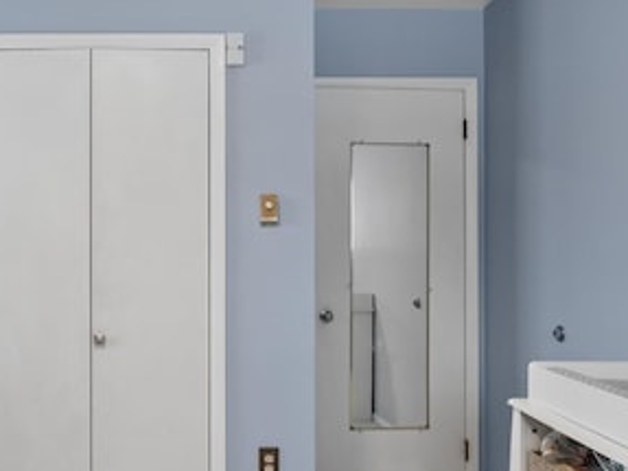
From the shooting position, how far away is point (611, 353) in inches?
102

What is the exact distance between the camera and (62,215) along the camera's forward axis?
2.69 m

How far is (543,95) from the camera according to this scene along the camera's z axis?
3.16 metres

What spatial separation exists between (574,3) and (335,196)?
4.36ft

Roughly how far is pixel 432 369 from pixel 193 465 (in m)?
1.49

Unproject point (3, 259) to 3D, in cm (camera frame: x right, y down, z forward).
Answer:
(-125, 10, 264)

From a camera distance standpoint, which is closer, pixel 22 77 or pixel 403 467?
pixel 22 77

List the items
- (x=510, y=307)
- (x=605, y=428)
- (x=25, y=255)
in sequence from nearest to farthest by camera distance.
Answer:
(x=605, y=428) → (x=25, y=255) → (x=510, y=307)

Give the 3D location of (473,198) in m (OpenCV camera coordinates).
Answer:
(0.79, -0.18, 3.80)

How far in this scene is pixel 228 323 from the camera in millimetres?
2795

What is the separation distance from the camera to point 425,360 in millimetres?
3753

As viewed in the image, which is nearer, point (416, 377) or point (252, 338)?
point (252, 338)

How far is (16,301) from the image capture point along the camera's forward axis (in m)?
2.65

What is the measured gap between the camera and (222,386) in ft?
9.04

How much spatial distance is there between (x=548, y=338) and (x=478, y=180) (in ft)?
3.36

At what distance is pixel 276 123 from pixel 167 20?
0.61 meters

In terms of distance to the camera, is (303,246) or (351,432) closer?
(303,246)

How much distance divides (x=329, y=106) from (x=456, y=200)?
0.82 metres

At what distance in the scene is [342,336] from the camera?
3633 millimetres

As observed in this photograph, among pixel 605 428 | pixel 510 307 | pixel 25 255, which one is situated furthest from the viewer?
pixel 510 307

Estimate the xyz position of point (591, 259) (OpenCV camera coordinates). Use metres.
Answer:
(0.99, 0.10, 2.75)

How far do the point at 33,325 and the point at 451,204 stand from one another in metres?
2.20

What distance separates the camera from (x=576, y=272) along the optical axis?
2.86 meters
